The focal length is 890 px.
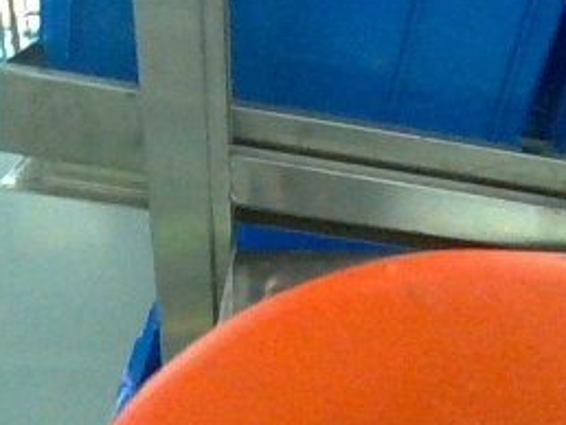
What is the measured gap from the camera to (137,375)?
1.045 metres

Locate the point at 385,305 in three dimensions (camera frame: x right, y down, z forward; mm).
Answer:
(9, 8, 80)

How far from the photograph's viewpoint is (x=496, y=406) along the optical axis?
2.76 inches

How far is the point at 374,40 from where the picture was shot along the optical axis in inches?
32.13

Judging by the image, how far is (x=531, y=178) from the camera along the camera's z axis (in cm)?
76.0

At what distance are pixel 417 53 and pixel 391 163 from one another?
0.121 m

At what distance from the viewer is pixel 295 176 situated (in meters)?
0.726

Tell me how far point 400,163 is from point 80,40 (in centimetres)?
29.1

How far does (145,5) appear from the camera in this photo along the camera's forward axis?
0.659 meters

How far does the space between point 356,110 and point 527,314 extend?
0.768 metres

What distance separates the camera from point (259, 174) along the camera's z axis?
28.58 inches

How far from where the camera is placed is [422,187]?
0.728 meters

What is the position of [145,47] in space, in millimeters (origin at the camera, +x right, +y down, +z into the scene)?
(-98, -117, 671)

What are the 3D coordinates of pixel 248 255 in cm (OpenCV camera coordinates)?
(-2.8, 3.6, 72.4)

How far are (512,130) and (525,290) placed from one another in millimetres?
794

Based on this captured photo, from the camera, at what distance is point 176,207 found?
0.717 m

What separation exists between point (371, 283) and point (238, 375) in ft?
0.052

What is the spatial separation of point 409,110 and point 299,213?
0.174 m
